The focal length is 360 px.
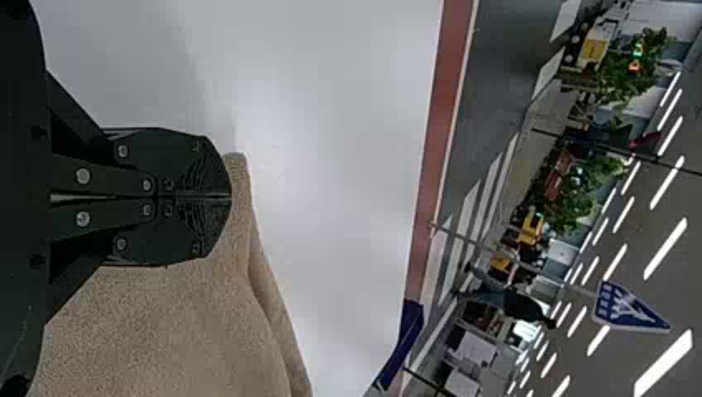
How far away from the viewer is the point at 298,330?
0.422m

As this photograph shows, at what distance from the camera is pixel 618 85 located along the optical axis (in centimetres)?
684.9

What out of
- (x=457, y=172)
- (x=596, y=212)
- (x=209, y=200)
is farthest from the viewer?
(x=596, y=212)

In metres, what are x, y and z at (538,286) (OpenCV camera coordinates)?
(4.631, 2.227, 8.794)

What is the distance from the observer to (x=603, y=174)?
8.924 metres

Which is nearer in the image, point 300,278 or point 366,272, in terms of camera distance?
point 300,278

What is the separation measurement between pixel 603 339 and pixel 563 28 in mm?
5118

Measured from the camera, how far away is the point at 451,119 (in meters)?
2.959

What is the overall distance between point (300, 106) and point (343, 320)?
0.347 meters

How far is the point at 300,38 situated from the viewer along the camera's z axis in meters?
0.261

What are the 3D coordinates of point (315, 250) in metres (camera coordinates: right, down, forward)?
(-0.039, 0.058, 0.388)

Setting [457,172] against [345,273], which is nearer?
[345,273]

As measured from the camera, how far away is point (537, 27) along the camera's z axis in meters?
4.275

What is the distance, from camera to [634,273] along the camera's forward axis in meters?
5.955

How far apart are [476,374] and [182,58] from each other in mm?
9111

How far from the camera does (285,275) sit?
1.176ft

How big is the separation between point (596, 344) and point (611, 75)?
16.417ft

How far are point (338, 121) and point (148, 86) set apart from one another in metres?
0.178

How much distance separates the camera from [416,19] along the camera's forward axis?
0.386 meters

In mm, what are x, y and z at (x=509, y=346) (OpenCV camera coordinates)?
(3637, 3454, 8205)

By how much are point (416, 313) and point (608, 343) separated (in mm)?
5238

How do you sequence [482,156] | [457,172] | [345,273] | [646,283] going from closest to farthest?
[345,273]
[457,172]
[482,156]
[646,283]
